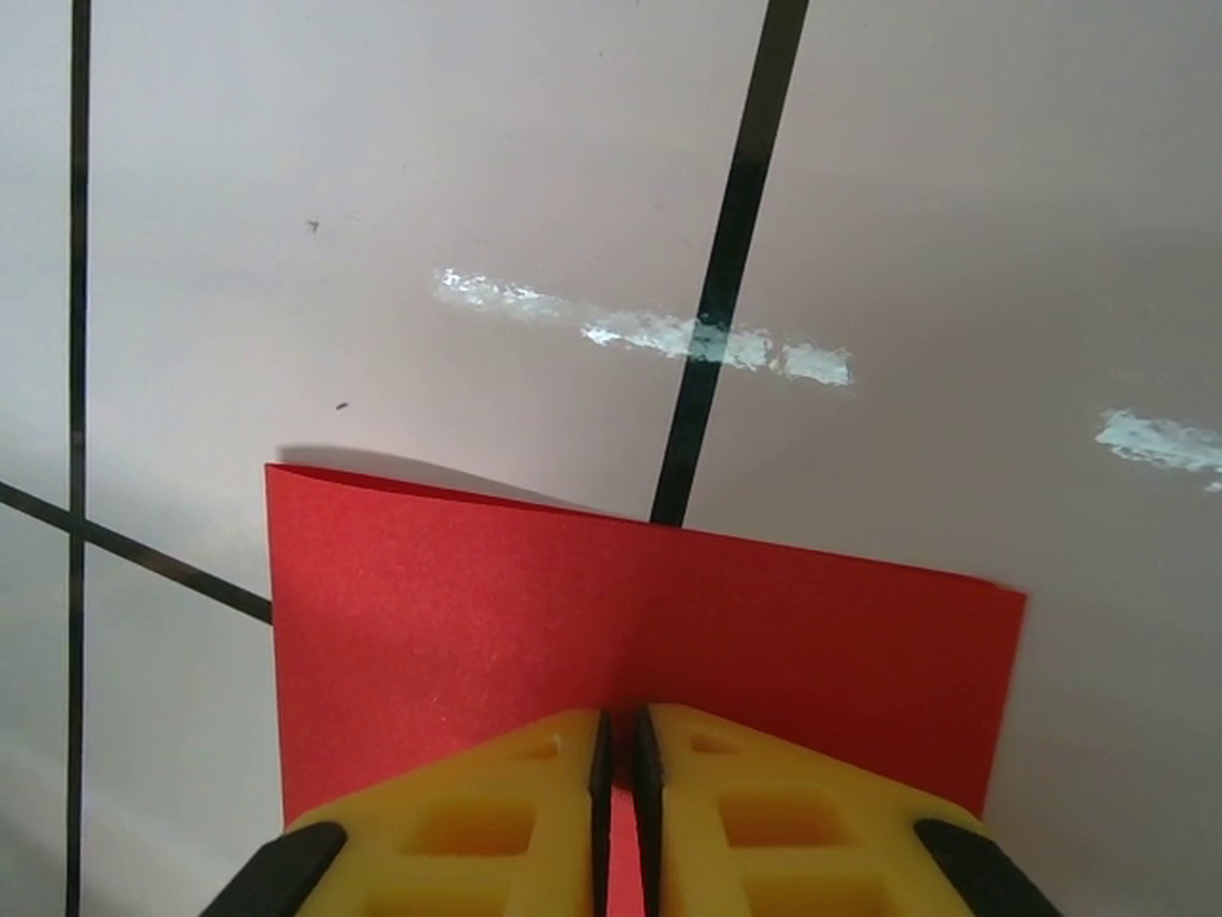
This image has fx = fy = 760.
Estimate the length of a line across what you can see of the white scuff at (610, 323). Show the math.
Actual span: about 5.0 cm
Endpoints: (436, 290), (851, 370)
Span in the image = sqrt((851 - 436)^2 + (370 - 290)^2) = 423 px
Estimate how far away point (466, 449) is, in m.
0.096
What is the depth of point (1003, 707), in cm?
7.7
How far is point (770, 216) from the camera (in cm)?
7.7
